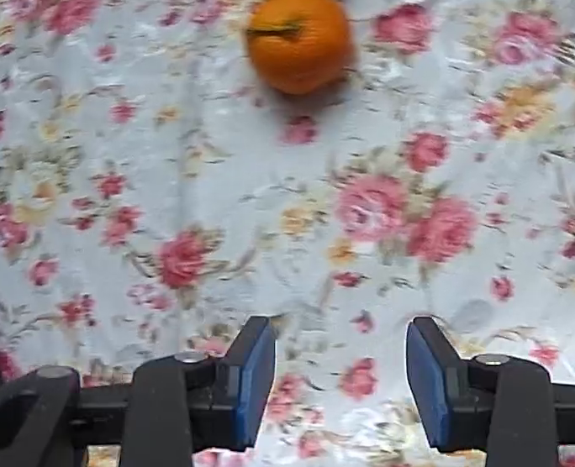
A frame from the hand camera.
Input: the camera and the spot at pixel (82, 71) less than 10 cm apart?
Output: No
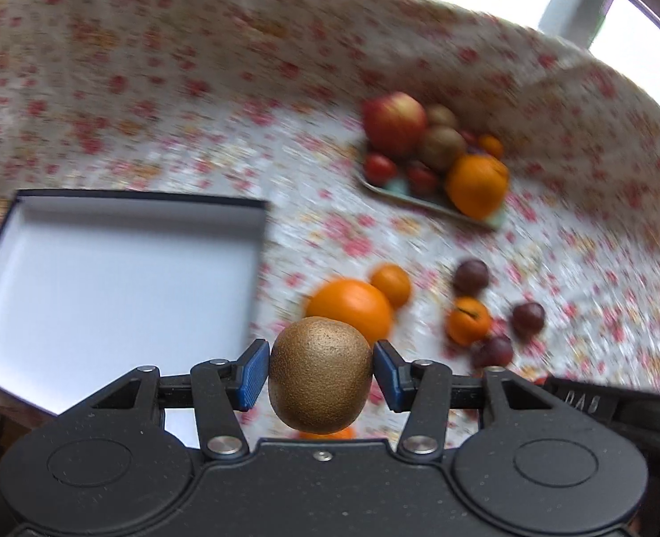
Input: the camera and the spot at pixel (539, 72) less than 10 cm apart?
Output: No
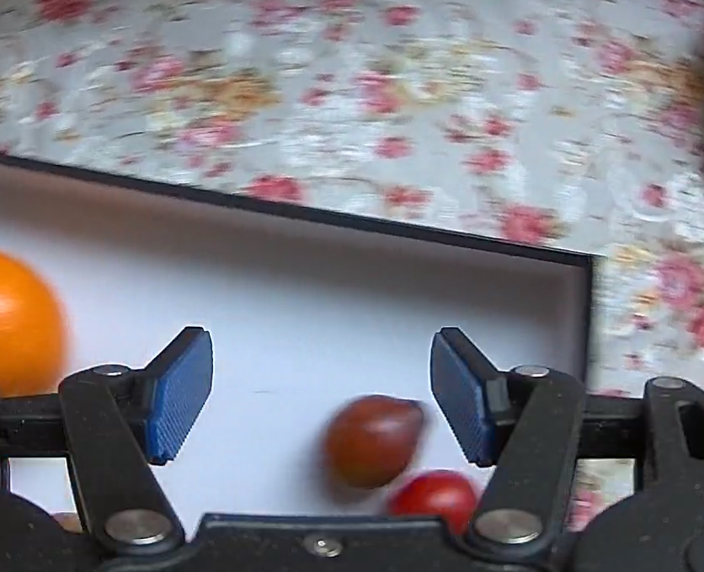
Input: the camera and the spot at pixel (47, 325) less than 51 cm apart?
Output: Yes
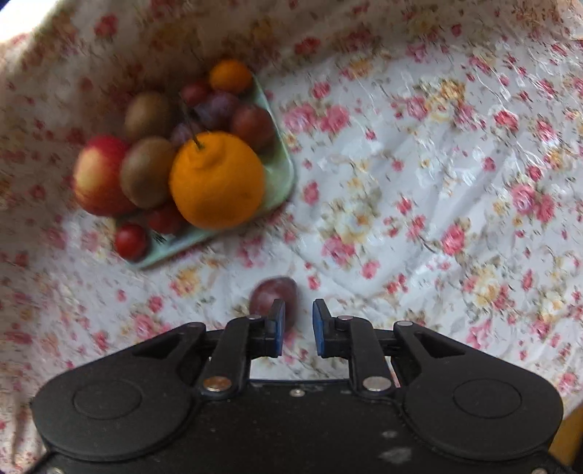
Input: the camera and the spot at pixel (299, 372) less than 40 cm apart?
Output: Yes
